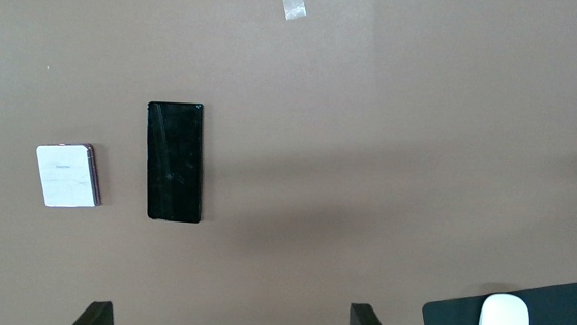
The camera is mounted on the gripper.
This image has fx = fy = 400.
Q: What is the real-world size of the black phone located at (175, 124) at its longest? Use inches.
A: Roughly 6.2 in.
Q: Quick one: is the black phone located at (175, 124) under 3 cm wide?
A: No.
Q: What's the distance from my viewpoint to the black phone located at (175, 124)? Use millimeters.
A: Roughly 515 mm.
